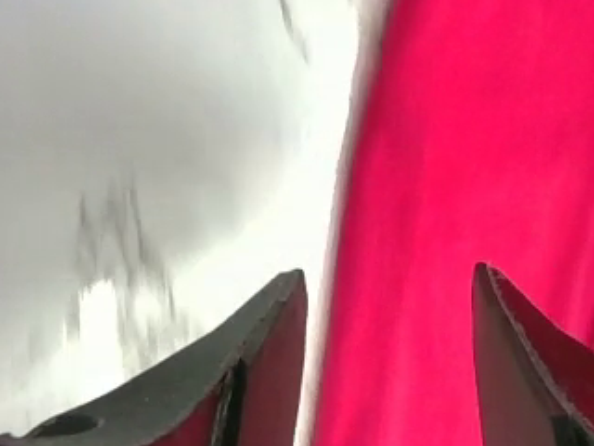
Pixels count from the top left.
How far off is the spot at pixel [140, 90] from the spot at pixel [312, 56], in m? approx 0.038 m
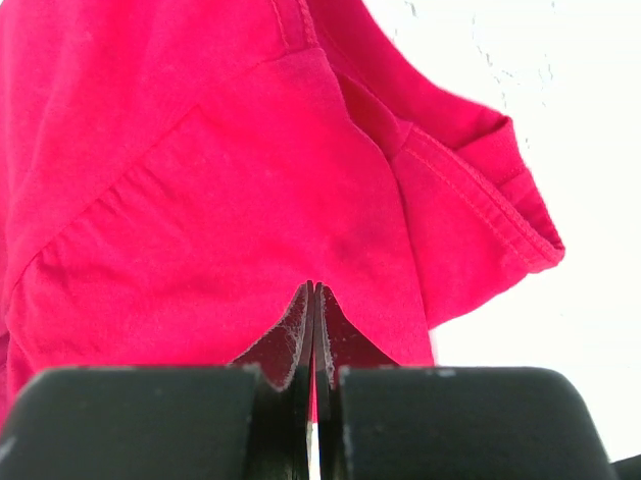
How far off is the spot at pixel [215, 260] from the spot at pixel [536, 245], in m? approx 0.133 m
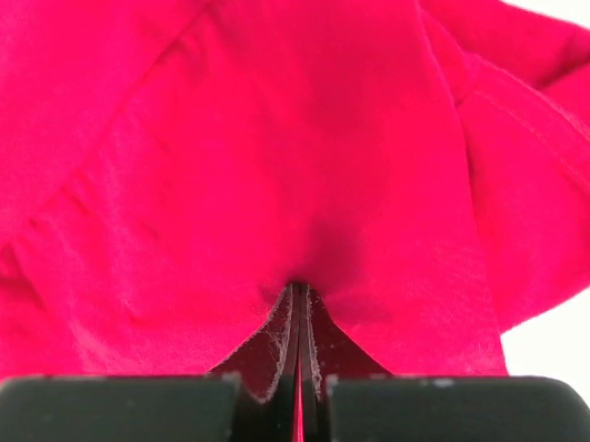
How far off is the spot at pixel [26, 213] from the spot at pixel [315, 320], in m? approx 0.107 m
